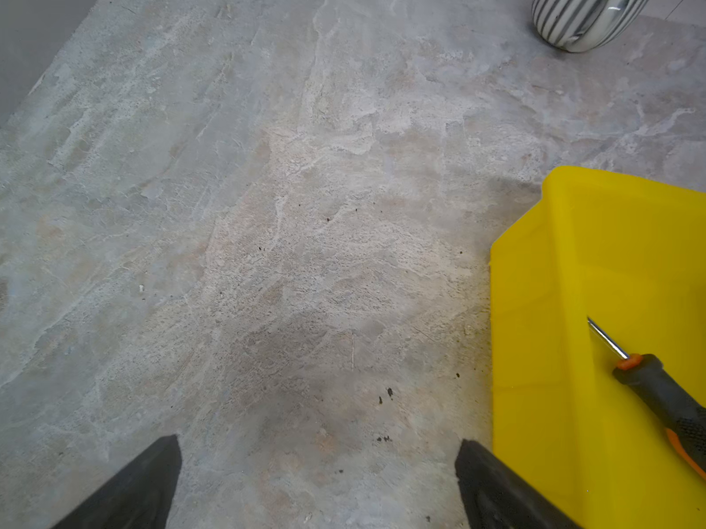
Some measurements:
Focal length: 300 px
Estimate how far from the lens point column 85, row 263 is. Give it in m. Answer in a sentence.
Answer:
Seen from the camera, point column 85, row 263 lies at a depth of 0.188 m.
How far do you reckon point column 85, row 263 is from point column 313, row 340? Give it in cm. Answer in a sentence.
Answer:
The real-world distance between point column 85, row 263 and point column 313, row 340 is approximately 16.5 cm.
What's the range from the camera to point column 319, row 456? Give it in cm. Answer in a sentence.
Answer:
The camera is separated from point column 319, row 456 by 17.0 cm.
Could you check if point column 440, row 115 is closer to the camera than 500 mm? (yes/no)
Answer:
Yes
